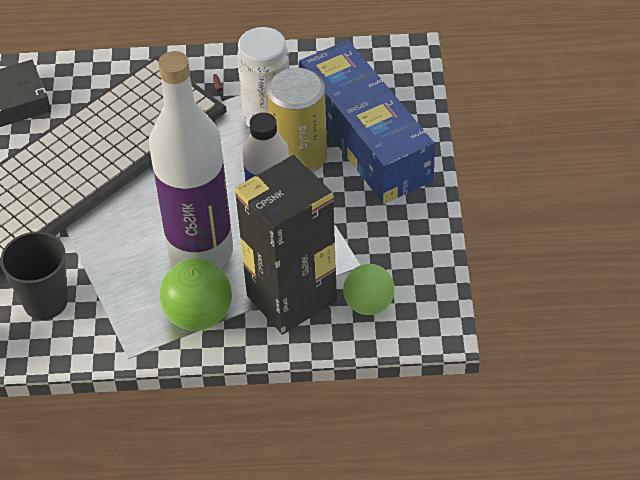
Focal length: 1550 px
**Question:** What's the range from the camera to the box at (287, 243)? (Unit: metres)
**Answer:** 1.60 m

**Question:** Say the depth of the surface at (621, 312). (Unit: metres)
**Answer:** 2.75 m

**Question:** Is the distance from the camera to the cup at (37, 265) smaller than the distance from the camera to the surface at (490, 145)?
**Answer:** yes

